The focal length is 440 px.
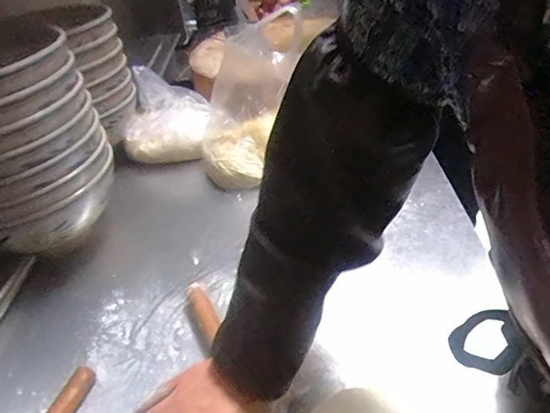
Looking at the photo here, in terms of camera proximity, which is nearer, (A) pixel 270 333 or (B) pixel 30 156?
(A) pixel 270 333

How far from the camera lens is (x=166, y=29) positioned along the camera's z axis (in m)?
1.18

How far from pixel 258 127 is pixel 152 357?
1.447 ft

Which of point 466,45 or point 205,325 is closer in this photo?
point 466,45

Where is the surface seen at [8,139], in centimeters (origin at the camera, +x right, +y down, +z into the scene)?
(-31.5, -7.9, 51.4)

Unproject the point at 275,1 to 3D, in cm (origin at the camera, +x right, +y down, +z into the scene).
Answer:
(0.2, -54.0, 115.5)

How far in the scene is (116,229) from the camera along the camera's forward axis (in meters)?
0.74

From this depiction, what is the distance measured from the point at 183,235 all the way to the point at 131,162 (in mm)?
224

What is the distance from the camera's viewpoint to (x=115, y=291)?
0.63 metres

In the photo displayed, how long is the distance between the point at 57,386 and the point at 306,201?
15.74 inches

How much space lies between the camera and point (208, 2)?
1510mm

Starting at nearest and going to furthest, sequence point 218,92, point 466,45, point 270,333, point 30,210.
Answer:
point 466,45 < point 270,333 < point 30,210 < point 218,92

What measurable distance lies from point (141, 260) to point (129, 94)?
362 mm

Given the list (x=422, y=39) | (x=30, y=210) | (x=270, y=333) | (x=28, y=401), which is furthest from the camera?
(x=30, y=210)

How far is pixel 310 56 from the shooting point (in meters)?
0.31

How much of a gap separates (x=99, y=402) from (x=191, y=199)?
0.39 meters

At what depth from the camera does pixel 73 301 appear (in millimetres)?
623

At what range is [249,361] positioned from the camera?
404 millimetres

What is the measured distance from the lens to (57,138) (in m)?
0.56

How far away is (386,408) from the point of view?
40.3 centimetres

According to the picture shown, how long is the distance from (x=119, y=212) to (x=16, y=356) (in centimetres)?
28.9

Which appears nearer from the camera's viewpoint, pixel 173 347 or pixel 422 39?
pixel 422 39

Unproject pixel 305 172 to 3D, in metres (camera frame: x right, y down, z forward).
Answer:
(0.024, -0.027, 0.345)
